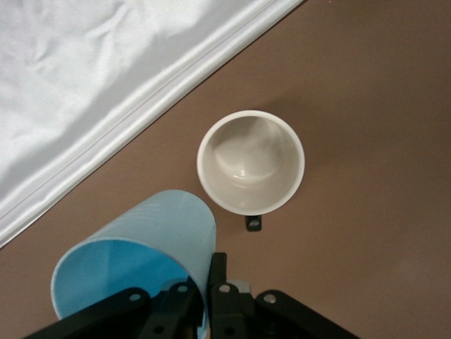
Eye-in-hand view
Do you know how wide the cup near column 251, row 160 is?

9.2 centimetres

